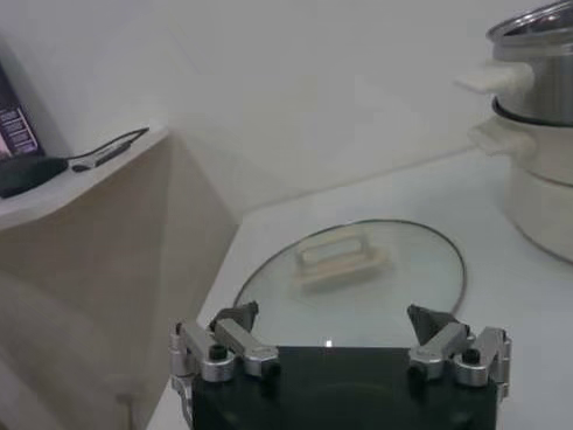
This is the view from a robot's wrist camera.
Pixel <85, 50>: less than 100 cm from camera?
yes
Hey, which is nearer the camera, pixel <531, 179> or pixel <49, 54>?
pixel <531, 179>
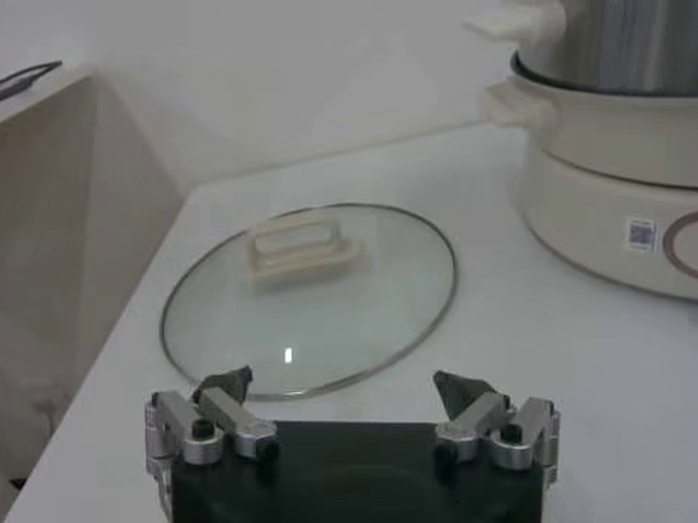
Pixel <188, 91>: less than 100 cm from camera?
yes
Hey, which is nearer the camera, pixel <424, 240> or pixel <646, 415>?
pixel <646, 415>
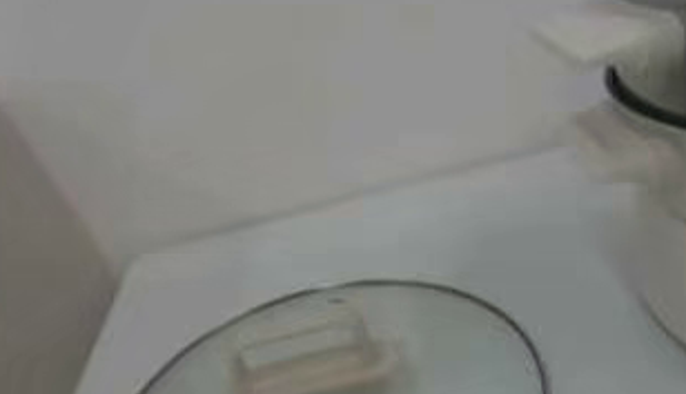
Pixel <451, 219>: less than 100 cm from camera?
yes
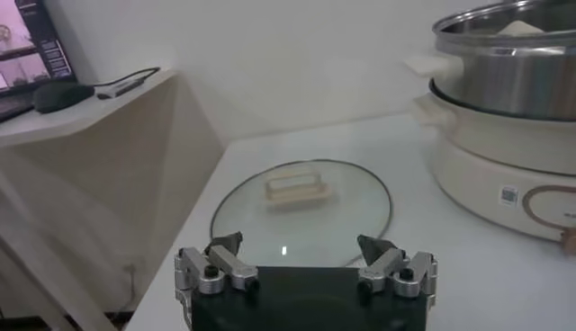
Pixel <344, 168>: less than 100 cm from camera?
yes
